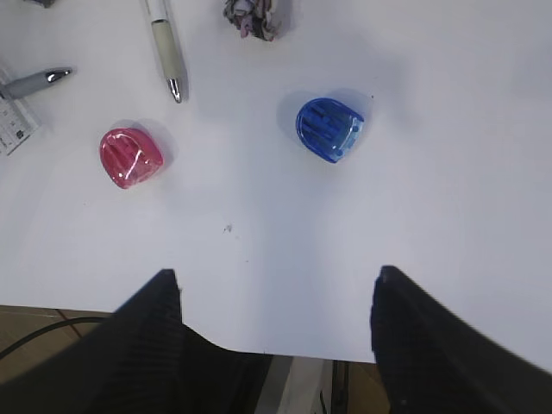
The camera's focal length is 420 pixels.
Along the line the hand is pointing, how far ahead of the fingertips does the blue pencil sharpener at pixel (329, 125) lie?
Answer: 0.164 metres
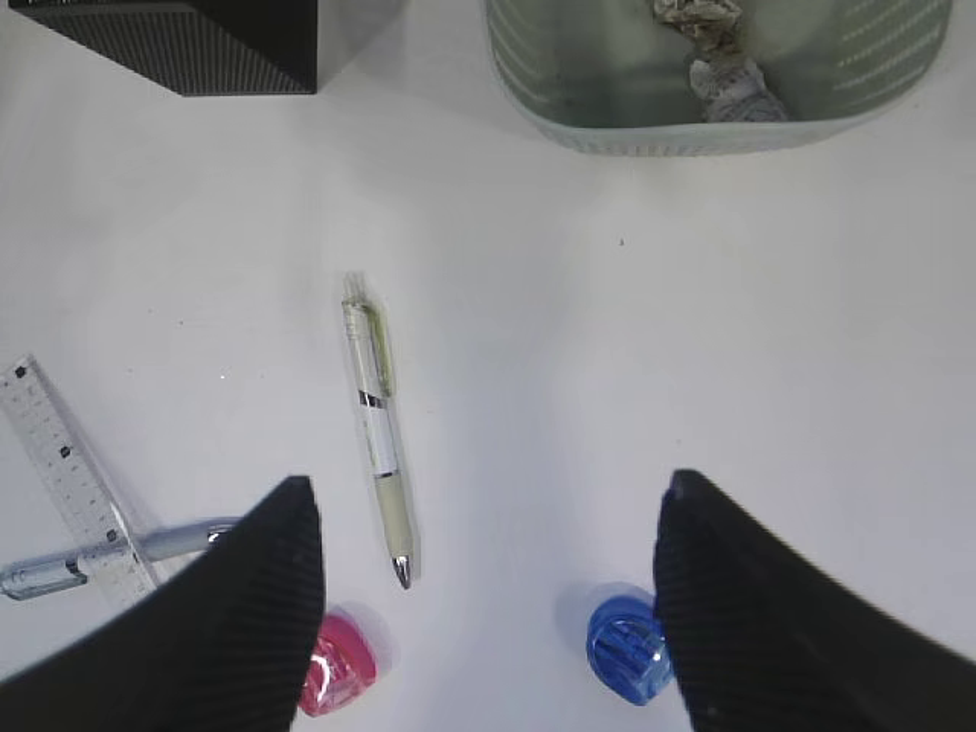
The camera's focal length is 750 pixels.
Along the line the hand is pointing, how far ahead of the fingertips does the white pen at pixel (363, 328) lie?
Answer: 0.224 metres
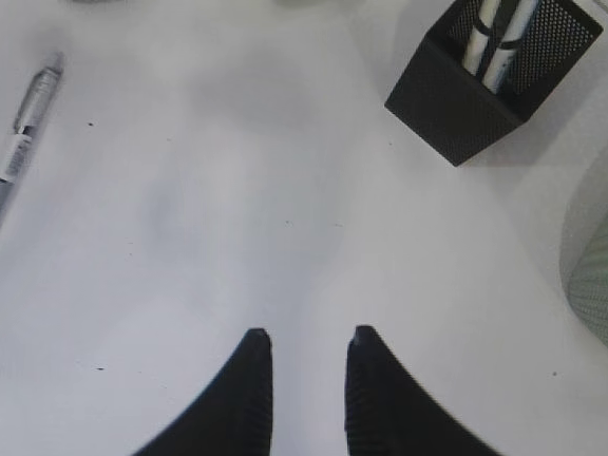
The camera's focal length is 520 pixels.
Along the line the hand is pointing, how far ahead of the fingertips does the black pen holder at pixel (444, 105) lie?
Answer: 0.214 metres
